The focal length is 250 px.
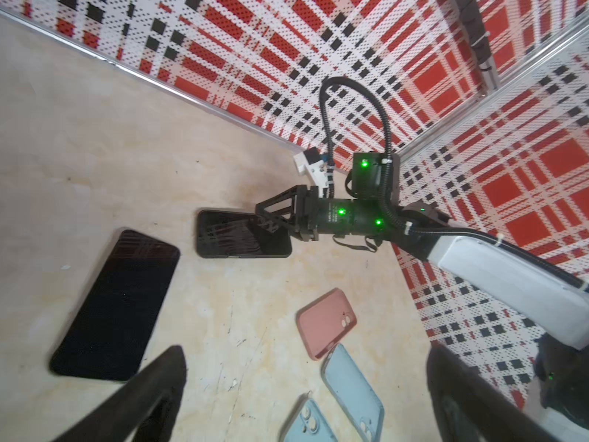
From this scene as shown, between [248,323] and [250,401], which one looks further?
[248,323]

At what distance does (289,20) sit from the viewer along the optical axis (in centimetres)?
46.3

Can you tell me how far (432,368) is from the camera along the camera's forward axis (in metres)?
0.087

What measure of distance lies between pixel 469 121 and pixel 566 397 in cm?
71.7

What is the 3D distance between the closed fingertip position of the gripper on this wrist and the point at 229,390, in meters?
0.273

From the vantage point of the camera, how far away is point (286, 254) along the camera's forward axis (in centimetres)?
46.3

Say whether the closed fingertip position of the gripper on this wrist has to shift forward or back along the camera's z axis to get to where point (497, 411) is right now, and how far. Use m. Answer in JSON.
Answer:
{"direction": "back", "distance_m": 0.035}

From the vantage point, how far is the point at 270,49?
0.503 m

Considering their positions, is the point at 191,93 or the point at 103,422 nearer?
the point at 103,422

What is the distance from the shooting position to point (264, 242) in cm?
44.2

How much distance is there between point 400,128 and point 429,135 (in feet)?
0.373

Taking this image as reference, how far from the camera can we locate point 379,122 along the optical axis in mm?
739

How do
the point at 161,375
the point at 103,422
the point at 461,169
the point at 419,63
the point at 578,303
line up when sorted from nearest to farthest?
the point at 103,422 < the point at 161,375 < the point at 578,303 < the point at 419,63 < the point at 461,169

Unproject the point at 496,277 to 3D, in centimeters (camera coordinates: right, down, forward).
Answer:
(25.1, 6.5, 29.6)

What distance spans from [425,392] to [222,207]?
0.597 m

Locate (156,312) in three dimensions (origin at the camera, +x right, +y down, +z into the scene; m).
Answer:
(-0.156, 0.097, 0.292)

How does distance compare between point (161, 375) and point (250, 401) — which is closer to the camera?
point (161, 375)

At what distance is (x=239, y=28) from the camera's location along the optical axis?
1.508 feet

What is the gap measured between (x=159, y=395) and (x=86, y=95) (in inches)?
17.11

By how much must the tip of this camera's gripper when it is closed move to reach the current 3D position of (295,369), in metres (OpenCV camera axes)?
(-0.002, 0.162, 0.287)

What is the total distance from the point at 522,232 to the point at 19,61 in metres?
1.010

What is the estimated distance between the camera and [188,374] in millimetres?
293

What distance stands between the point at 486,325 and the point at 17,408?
34.63 inches

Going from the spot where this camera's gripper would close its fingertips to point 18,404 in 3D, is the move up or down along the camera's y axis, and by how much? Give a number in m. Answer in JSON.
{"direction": "down", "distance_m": 0.087}

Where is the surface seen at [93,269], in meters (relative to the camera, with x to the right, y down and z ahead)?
(-0.217, 0.049, 0.282)

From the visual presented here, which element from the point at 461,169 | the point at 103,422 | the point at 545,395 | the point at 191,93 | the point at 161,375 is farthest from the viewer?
the point at 461,169

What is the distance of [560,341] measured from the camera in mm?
277
